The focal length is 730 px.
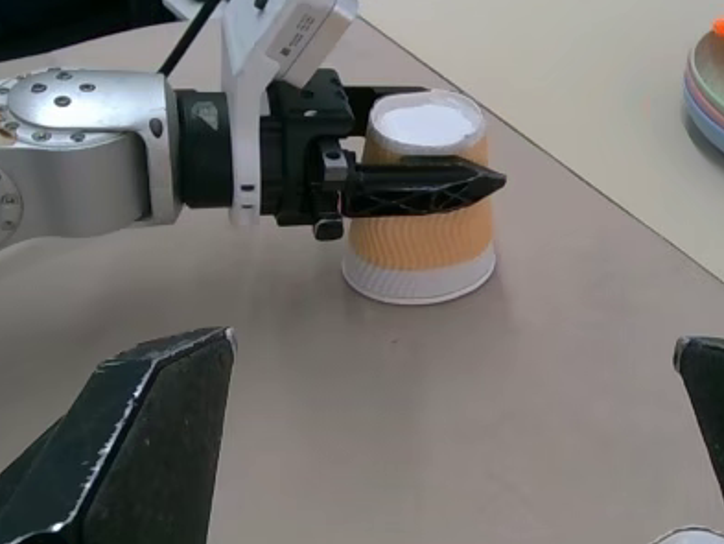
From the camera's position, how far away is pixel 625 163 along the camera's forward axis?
1.498 ft

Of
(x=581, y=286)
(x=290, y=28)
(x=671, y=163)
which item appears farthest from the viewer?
(x=671, y=163)

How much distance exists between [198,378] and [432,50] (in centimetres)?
53.7

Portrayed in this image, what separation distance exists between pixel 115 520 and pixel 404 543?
0.216 m

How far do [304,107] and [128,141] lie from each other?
6.8 cm

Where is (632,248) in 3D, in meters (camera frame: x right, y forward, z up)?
(0.150, 0.393, 0.013)

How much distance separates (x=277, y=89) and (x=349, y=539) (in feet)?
0.575

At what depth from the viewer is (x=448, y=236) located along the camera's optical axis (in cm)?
34.3

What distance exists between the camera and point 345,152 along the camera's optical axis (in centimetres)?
30.2

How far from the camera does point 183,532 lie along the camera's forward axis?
7.9 cm

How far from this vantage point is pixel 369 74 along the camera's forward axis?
1.816ft

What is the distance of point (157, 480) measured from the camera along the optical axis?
72mm

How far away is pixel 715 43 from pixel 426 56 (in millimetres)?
209

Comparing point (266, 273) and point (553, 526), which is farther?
point (266, 273)

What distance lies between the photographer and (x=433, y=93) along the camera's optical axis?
1.128ft

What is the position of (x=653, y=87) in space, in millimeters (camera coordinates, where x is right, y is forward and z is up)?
(215, 531, 136)

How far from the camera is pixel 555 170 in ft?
1.484

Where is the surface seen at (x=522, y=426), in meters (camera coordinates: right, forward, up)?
(0.068, 0.301, -0.065)

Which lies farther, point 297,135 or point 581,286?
point 581,286

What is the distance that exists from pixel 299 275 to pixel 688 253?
21.1 centimetres

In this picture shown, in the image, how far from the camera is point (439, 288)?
0.357m

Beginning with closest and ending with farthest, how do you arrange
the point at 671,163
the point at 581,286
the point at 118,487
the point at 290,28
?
the point at 118,487 → the point at 290,28 → the point at 581,286 → the point at 671,163
